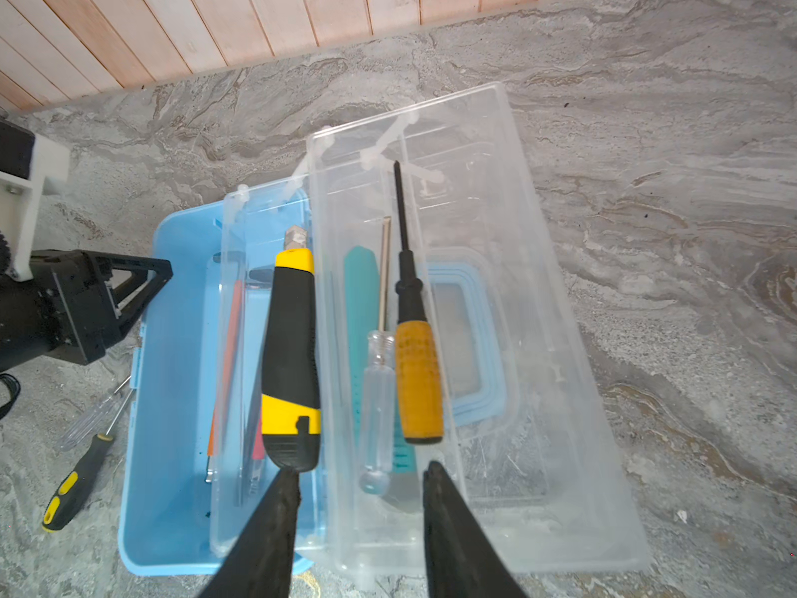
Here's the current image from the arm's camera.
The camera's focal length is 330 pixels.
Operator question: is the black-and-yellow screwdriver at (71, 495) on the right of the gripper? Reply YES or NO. NO
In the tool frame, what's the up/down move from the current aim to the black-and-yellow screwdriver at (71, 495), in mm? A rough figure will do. That's 213mm down, gripper frame.
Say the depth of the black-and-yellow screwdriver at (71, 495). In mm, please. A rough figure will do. I'd estimate 315mm.
